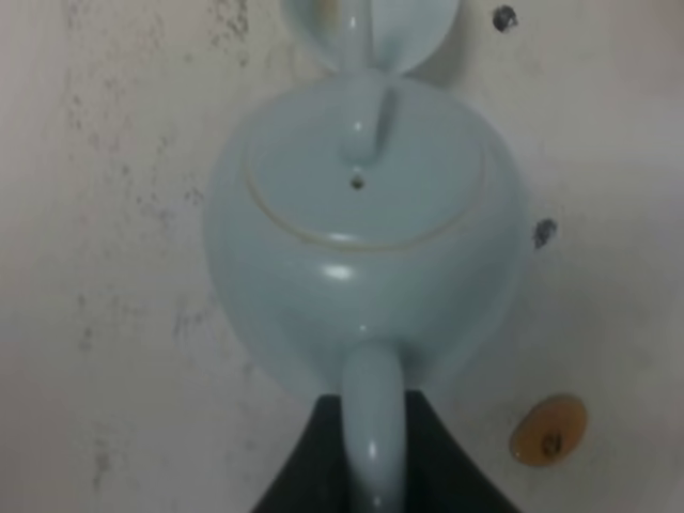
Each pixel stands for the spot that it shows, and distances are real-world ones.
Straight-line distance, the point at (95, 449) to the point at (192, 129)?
Roughly 12 cm.
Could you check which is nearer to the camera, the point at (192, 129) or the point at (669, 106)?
The point at (192, 129).
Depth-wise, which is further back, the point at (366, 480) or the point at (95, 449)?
The point at (95, 449).
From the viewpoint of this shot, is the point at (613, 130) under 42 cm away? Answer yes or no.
Yes.
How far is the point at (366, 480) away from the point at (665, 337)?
Roughly 23 cm.
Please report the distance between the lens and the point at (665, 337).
Roughly 27 cm.
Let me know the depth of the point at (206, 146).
Roughly 22 cm.
